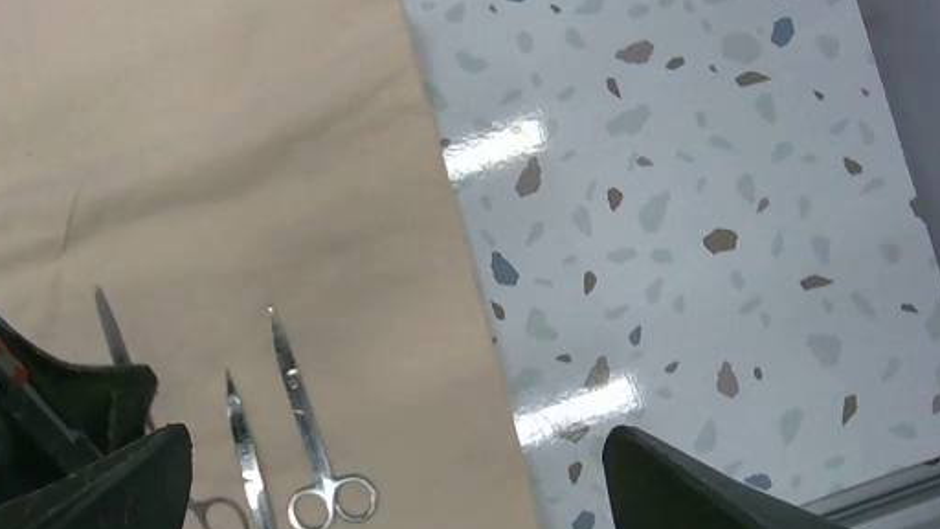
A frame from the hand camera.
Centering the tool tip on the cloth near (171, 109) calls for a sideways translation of 13.0 cm to the left.
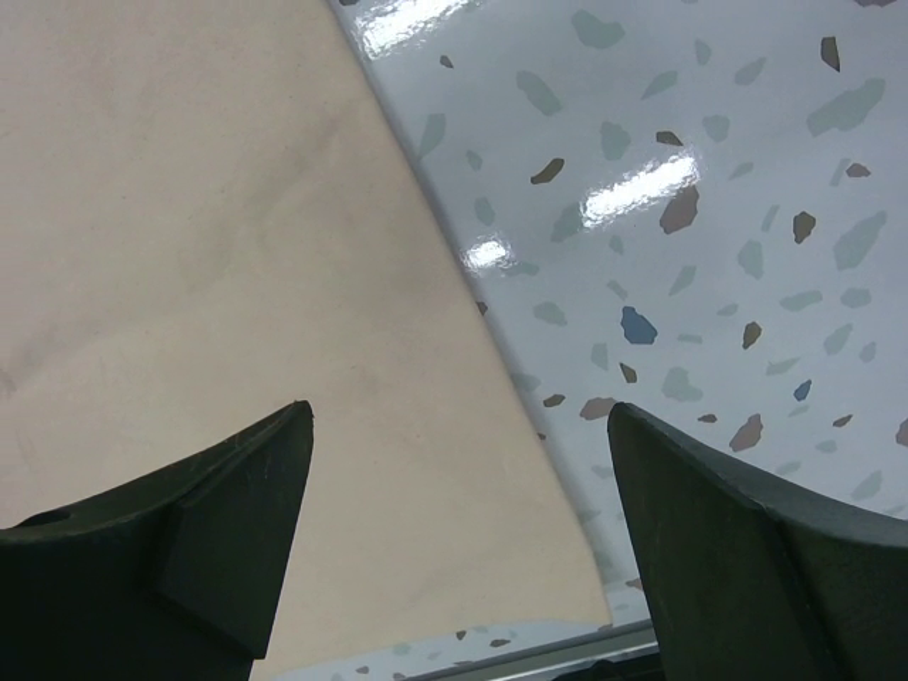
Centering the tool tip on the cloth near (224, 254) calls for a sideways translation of 9.9 cm to the left.
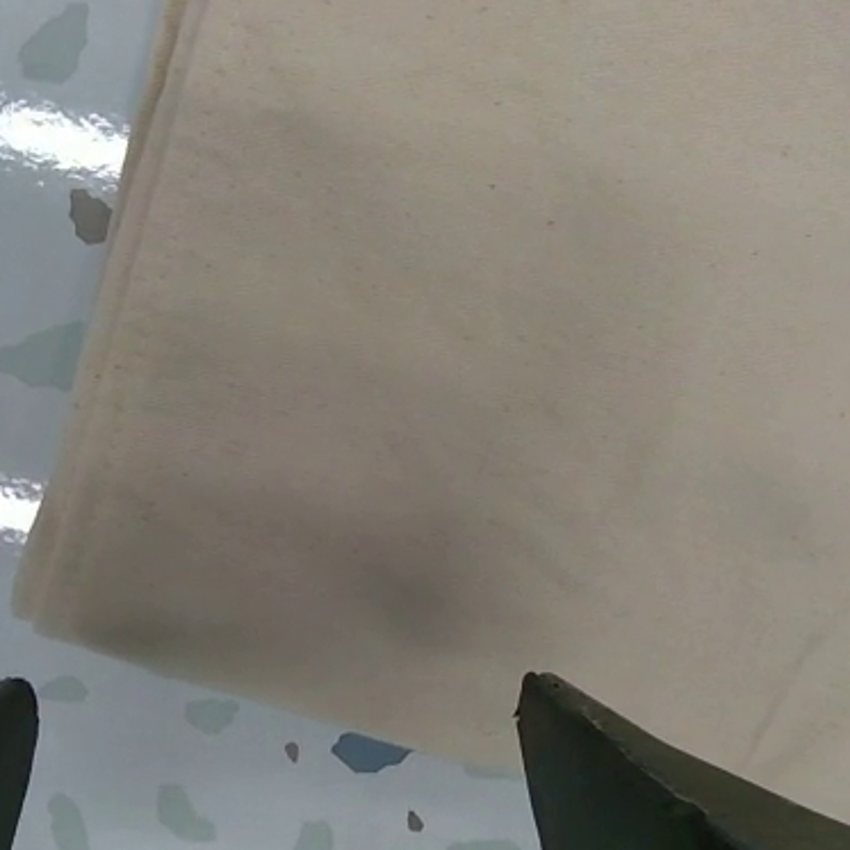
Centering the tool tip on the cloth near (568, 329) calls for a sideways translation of 5.6 cm to the right.
